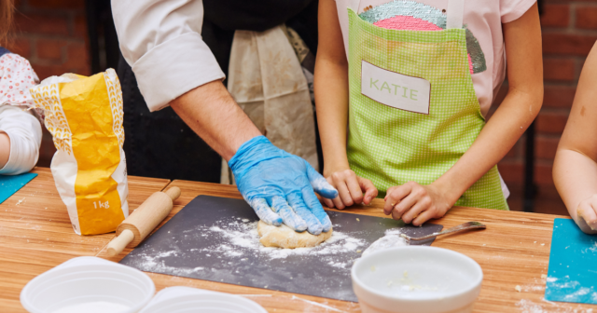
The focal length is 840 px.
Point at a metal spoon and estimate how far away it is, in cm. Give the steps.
Position in the image: (446, 231)
Edge pixels: (403, 238), (483, 224)
Apparent size = sqrt((483 - 403)^2 + (238 - 224)^2) = 81 px
Physical size ≈ 10.5 cm
Depth = focal length * physical size / apparent size = 840 * 10.5 / 81 = 108.9 cm
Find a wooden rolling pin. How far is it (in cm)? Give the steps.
Position in the image: (143, 221)
Edge pixels: (108, 253), (177, 187)
Apparent size = sqrt((177 - 108)^2 + (253 - 187)^2) = 95 px
Physical size ≈ 12.2 cm
Depth = focal length * physical size / apparent size = 840 * 12.2 / 95 = 107.9 cm
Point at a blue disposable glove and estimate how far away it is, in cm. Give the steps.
Position in the image: (281, 186)
Edge pixels: (237, 151), (330, 227)
Apparent size = sqrt((330 - 237)^2 + (227 - 151)^2) = 120 px
Physical size ≈ 16.4 cm
Depth = focal length * physical size / apparent size = 840 * 16.4 / 120 = 114.8 cm
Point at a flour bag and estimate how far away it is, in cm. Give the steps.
Position in the image: (87, 147)
Edge pixels: (74, 74), (102, 233)
Apparent size = sqrt((102 - 74)^2 + (233 - 74)^2) = 161 px
Physical size ≈ 20.3 cm
Depth = focal length * physical size / apparent size = 840 * 20.3 / 161 = 105.9 cm
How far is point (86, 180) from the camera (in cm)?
106.1
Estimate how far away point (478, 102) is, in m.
1.244
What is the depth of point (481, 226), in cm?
108.9
